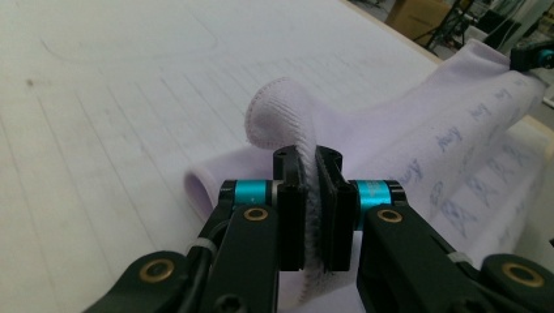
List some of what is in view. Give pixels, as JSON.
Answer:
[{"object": "hem", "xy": [311, 189]}]

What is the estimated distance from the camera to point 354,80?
1.051 ft

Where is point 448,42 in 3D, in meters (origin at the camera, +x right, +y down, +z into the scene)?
(1.681, -1.121, 2.759)

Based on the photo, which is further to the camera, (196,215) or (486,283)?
(196,215)

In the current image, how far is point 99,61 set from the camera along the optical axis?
0.22 metres

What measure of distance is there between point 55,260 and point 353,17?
1.678 ft

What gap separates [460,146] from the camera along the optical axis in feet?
0.65

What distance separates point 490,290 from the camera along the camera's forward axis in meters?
0.05

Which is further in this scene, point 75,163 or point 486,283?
point 75,163

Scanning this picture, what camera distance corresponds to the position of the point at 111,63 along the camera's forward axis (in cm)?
21.9

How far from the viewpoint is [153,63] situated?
0.769ft

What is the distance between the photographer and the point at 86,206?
139 millimetres

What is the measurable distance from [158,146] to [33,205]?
67mm

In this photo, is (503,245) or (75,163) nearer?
(75,163)

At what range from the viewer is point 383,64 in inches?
14.89

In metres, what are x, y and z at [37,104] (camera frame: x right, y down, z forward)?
(-0.147, -0.032, 0.172)

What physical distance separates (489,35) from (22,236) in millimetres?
3696

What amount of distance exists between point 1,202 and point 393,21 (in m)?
3.01
